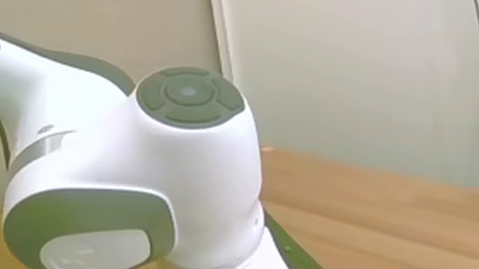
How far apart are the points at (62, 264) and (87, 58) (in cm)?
16.6
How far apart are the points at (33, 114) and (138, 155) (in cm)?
11.0
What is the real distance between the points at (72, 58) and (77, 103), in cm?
5.5
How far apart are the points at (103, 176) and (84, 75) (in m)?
0.115
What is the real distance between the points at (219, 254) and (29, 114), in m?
0.171
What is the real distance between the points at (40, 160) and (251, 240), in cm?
16.1
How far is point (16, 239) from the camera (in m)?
0.425
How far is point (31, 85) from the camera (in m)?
0.503
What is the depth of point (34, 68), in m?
0.503
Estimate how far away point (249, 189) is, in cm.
46.0
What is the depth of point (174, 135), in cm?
41.6
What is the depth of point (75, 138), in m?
0.440
